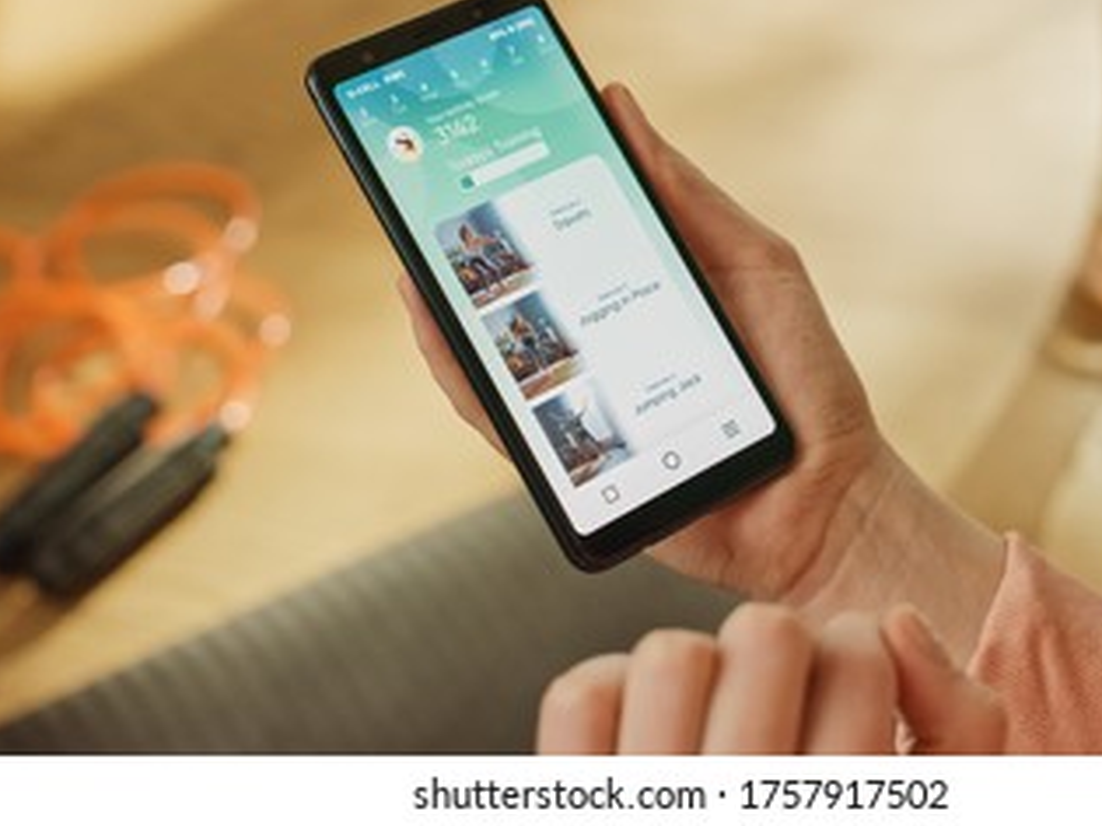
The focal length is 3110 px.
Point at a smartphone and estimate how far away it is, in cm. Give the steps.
Location: (554, 271)
Edges: (407, 26), (694, 516)
Size in the image = √((694 − 407)² + (516 − 26)²) = 568 px
True size ≈ 15.0 cm
Depth = focal length × true size / size in the image = 3110 × 15.0 / 568 = 82.1 cm
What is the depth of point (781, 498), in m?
0.85
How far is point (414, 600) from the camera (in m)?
0.99
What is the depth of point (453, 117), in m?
0.81
